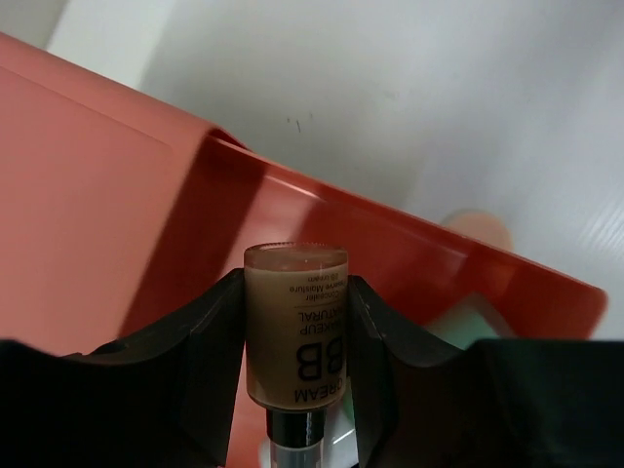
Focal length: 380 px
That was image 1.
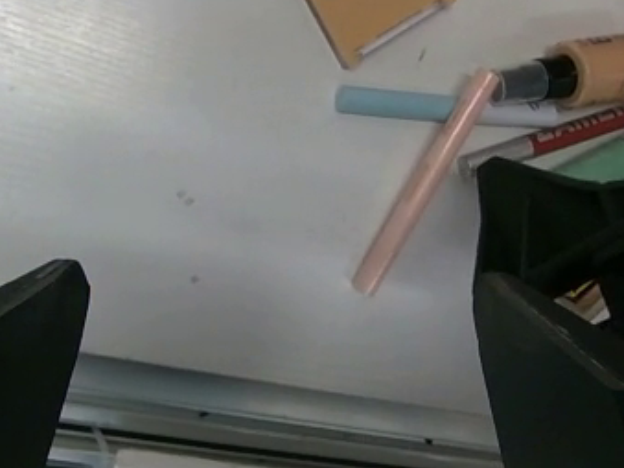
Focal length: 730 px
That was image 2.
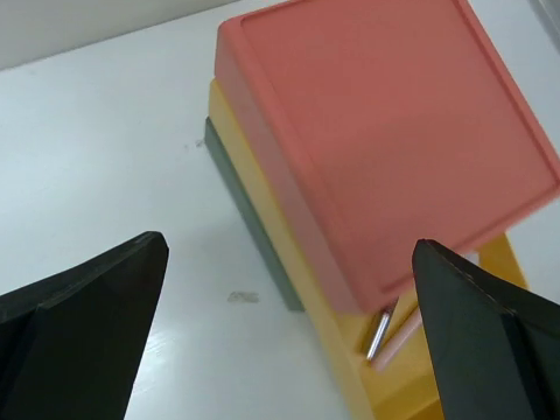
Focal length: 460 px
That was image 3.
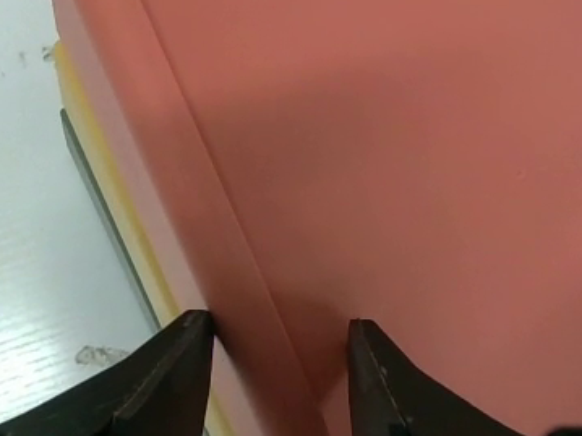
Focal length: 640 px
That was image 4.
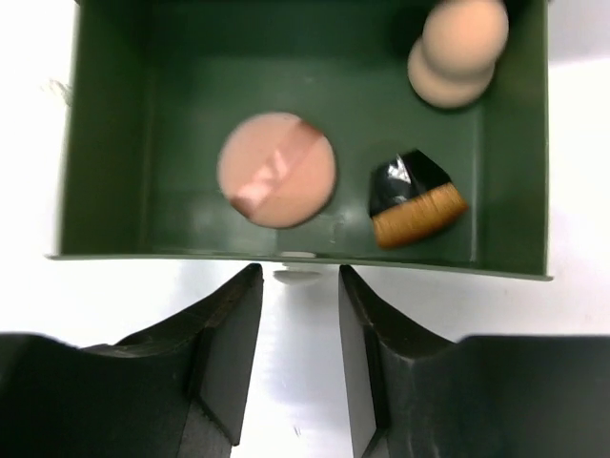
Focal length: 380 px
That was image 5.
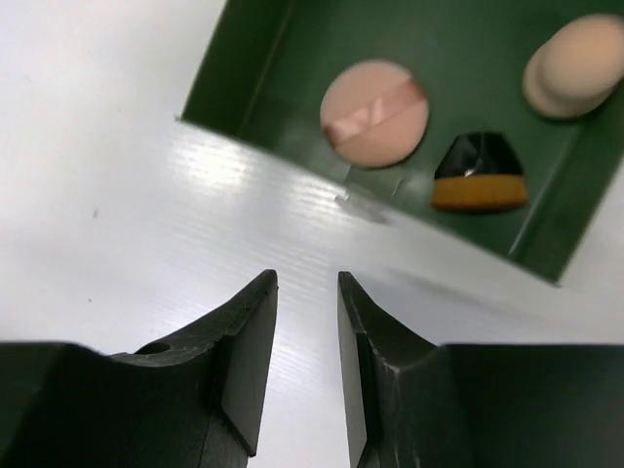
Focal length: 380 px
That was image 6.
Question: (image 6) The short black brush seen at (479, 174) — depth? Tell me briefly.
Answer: 18.5 cm, roughly.

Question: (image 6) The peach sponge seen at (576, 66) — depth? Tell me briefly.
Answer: The depth is 15.6 cm.

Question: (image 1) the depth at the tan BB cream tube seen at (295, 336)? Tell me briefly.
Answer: Depth: 12.3 cm.

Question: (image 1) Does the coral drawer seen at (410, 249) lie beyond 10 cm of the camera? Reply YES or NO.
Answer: YES.

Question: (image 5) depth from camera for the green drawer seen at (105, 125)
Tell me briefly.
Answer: Roughly 16.8 cm from the viewpoint.

